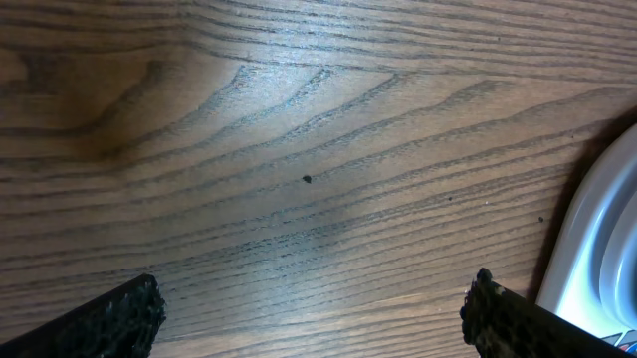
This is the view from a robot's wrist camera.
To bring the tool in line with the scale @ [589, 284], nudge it right.
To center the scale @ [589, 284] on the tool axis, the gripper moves 6.5 inches right and 2.8 inches down.
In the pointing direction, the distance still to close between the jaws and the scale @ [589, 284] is 3.0 inches.
